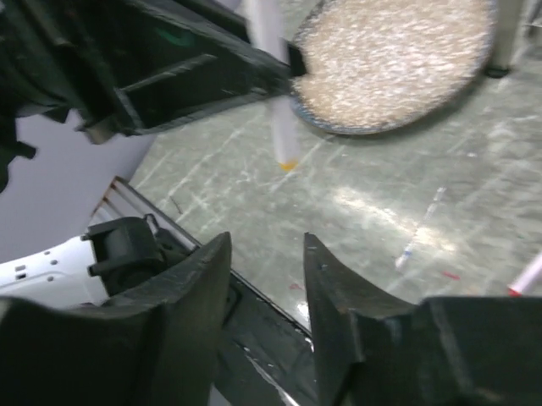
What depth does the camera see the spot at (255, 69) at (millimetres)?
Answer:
142 millimetres
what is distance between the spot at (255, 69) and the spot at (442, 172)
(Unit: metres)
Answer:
0.289 metres
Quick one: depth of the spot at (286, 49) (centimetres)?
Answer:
14.8 centimetres
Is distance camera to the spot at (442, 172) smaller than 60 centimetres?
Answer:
yes
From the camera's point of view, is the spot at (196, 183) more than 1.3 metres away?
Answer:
no
